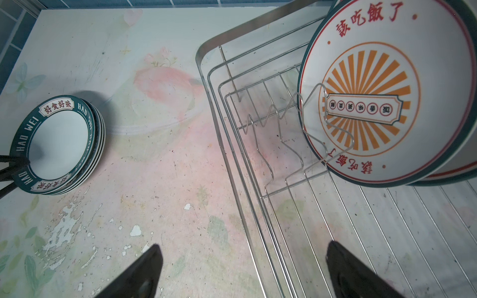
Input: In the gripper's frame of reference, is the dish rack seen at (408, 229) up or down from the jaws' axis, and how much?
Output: down by 10.1 centimeters
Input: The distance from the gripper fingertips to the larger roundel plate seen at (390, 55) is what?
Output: 19.8 centimeters
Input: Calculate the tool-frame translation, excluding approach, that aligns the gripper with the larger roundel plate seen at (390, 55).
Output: right by 13.5 centimeters / up by 9.6 centimeters
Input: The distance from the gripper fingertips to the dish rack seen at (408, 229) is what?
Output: 27.2 centimeters
